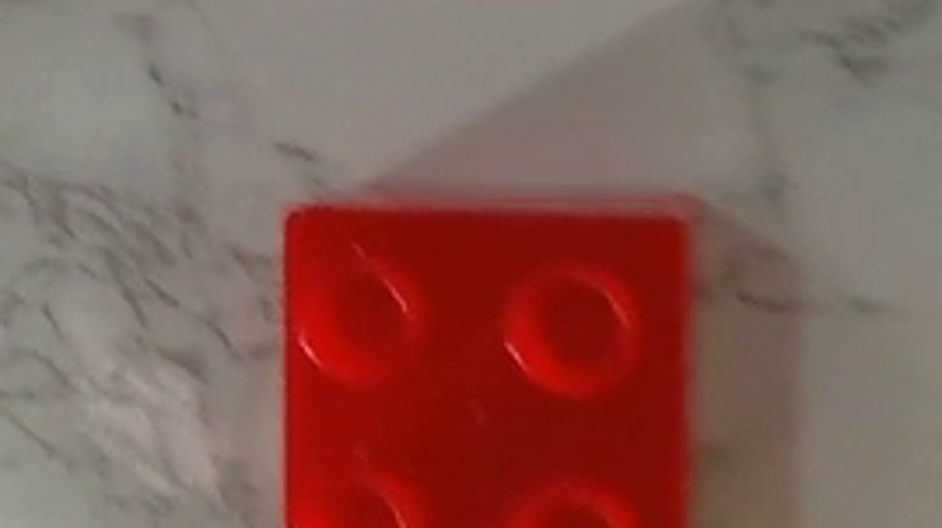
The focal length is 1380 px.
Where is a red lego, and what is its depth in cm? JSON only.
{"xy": [488, 473], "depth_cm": 10.1}
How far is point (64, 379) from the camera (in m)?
0.133
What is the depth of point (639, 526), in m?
0.099
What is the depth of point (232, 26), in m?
0.129
